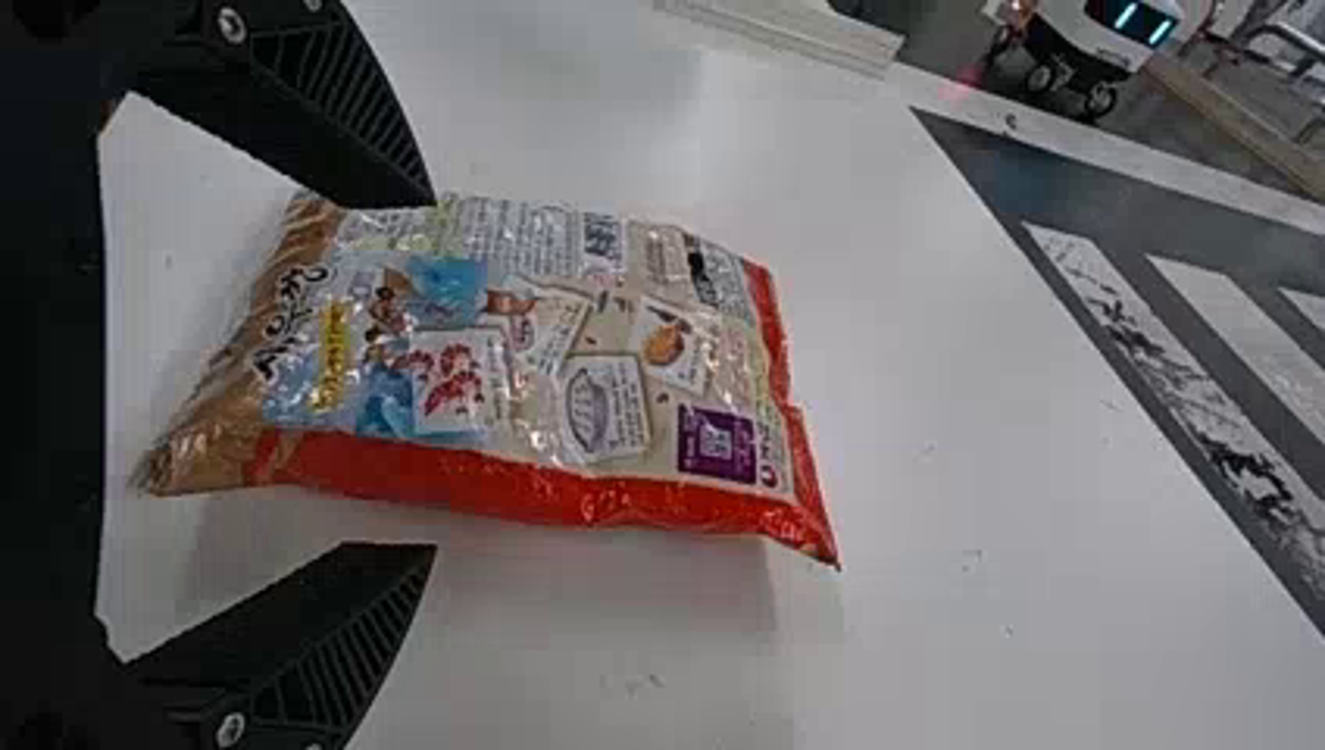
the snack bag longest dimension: 19.8cm
